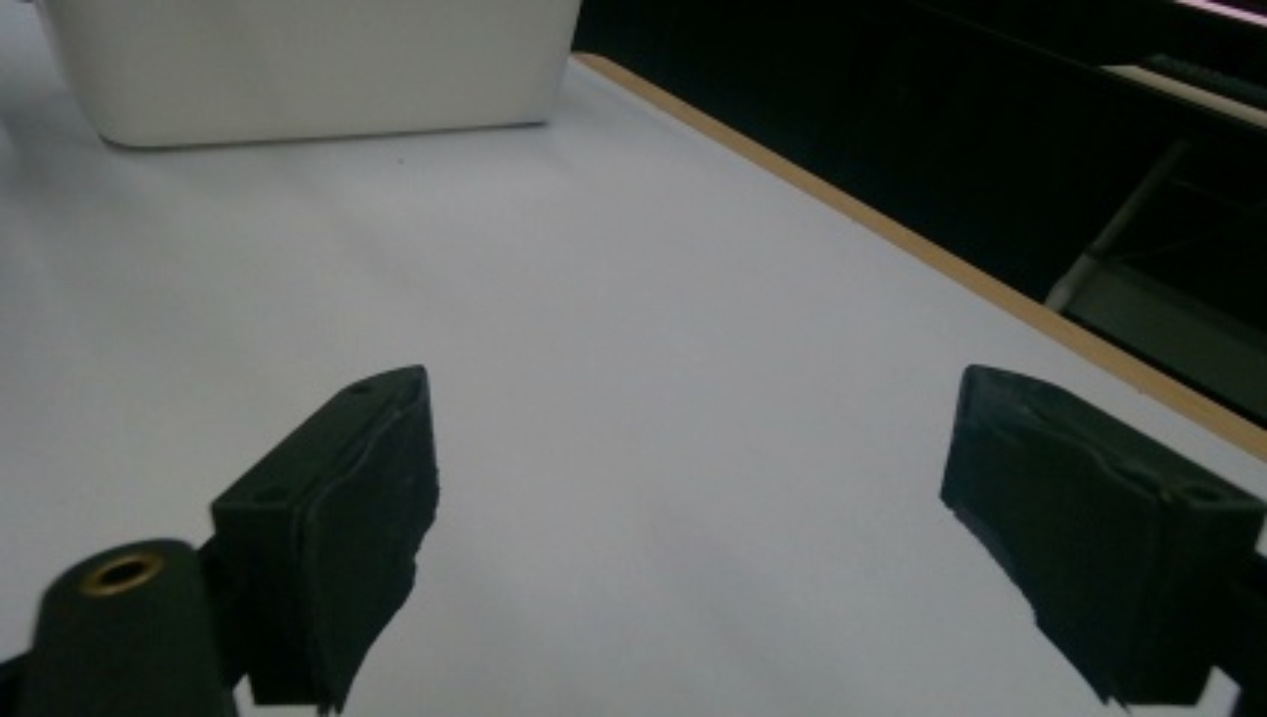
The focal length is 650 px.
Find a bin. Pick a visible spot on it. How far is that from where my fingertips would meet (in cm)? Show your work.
Where the fingertips would meet: at (683, 396), depth ≈ 11.2 cm
Bin: at (315, 70), depth ≈ 33.3 cm
Ahead = object depth − fingertip depth = 33.3 − 11.2 = 22.1 cm
Right of the fingertips ≈ -17.2 cm
Down from the fingertips ≈ -15.5 cm
Distance = √(ahead² + right² + down²) = √(22.1² + (-17.2)² + (-15.5)²) = 32.0 cm
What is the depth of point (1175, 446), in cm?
32.5
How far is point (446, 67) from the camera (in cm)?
38.0
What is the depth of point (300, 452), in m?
0.070
